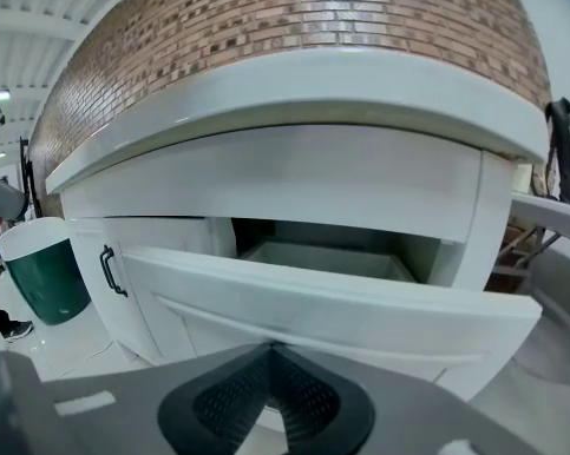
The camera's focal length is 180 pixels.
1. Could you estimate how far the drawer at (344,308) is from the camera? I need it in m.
0.083 m
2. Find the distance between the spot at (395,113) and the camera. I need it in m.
0.111 m
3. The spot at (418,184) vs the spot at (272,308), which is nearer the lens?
the spot at (272,308)
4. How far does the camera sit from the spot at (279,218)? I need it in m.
0.175 m
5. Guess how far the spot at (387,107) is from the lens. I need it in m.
0.108 m
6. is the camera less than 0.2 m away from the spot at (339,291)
yes
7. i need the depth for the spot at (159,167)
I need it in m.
0.192 m
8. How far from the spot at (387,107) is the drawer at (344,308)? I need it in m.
0.135 m
